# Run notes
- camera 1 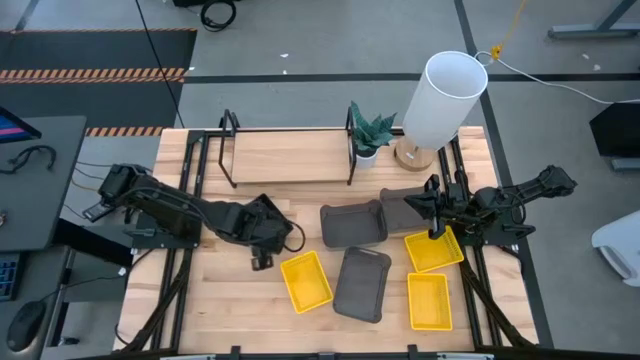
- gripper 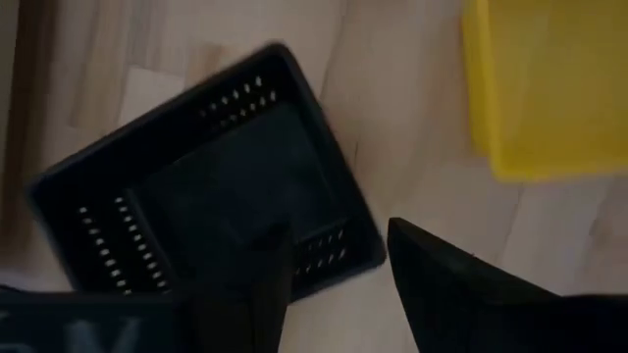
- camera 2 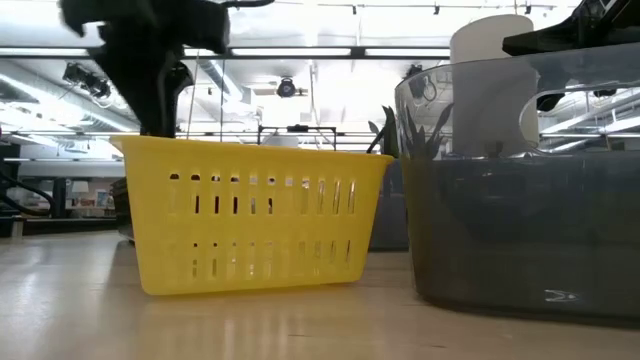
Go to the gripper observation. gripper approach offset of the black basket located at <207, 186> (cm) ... 10.6
